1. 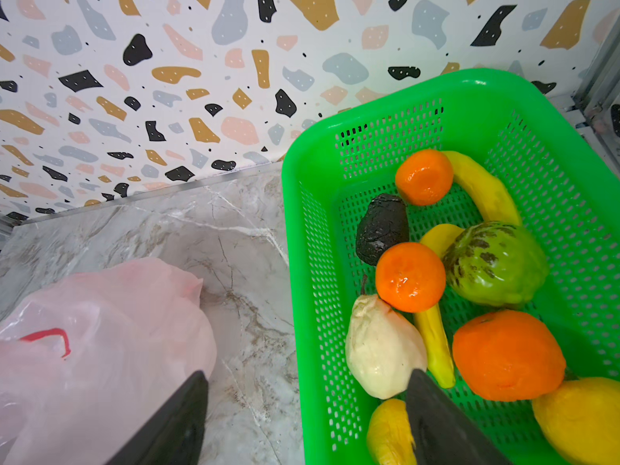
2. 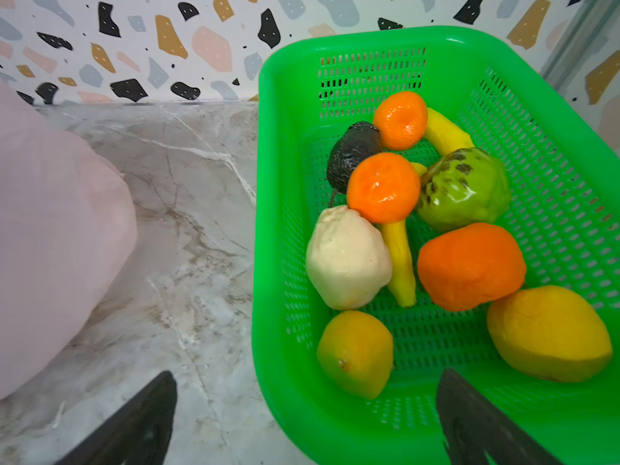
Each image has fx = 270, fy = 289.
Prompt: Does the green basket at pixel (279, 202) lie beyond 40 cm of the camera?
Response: No

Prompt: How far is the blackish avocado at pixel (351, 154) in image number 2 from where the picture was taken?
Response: 26.5 cm

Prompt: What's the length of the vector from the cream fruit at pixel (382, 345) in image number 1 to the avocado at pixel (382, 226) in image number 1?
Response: 11.1 cm

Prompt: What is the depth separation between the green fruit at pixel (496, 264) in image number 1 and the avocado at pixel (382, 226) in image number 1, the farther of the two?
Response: 6.6 cm

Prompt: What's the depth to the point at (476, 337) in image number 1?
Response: 21.0 cm

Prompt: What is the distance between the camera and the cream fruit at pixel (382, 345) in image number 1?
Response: 22.3 cm

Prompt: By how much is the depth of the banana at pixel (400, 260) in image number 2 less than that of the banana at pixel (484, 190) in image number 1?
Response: 6.4 cm

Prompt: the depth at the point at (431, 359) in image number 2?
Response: 21.9 cm

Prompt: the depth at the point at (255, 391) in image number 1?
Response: 30.7 cm

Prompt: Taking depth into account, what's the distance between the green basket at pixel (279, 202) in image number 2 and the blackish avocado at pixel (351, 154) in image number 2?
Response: 10.4 cm

